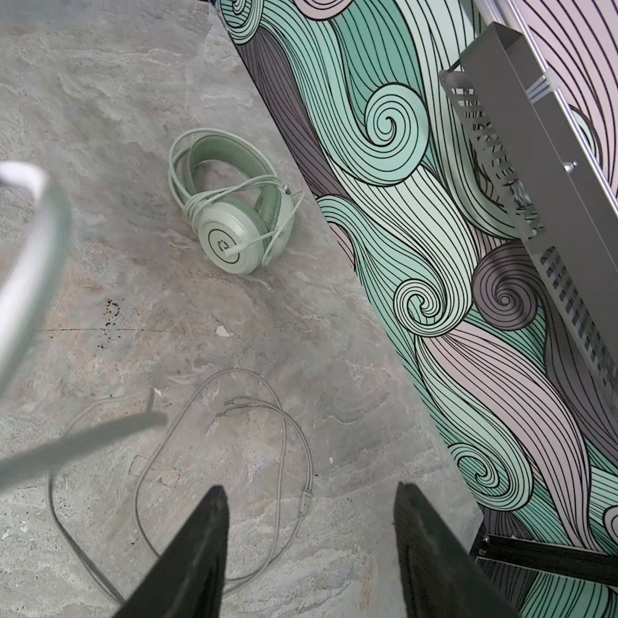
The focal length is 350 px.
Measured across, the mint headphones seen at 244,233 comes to 0.24 metres.
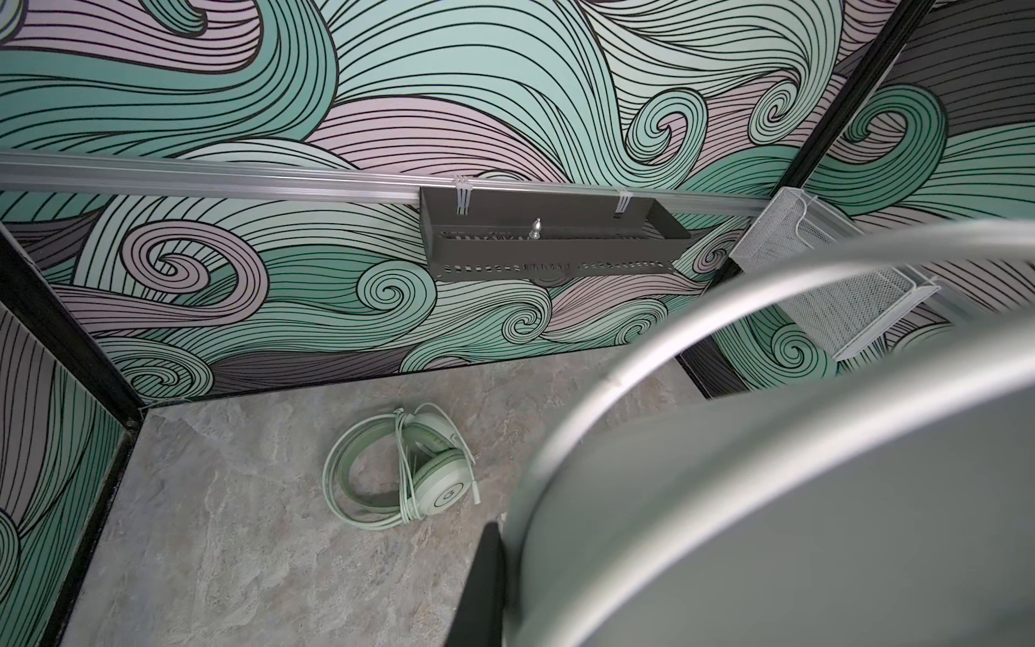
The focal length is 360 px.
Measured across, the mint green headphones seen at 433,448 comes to 0.25 metres.
